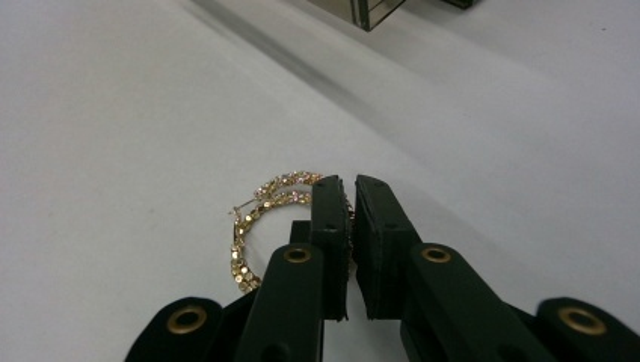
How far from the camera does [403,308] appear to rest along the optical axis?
0.241 feet

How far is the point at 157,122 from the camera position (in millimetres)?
158

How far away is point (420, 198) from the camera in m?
0.119

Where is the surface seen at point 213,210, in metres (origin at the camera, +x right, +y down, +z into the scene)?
(-0.042, 0.012, 0.130)

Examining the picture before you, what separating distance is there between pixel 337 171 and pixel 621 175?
99mm

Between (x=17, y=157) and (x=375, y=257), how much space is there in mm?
185

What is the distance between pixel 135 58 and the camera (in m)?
0.186

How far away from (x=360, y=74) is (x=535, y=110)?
0.245 ft

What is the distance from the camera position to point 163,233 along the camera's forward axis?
128 millimetres

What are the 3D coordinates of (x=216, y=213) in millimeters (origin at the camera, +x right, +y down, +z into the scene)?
(-40, 13, 129)

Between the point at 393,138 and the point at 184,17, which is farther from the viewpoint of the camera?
the point at 184,17

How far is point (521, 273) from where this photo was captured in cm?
10.2

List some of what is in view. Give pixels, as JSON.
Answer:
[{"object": "gold beaded hoop", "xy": [260, 227]}]

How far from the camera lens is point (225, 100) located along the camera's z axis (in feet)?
0.521

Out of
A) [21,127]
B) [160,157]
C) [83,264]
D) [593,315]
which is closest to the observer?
[593,315]

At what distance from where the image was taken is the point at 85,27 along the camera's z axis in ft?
0.689

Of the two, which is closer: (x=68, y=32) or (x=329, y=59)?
(x=329, y=59)

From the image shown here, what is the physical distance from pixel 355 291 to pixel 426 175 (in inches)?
2.19
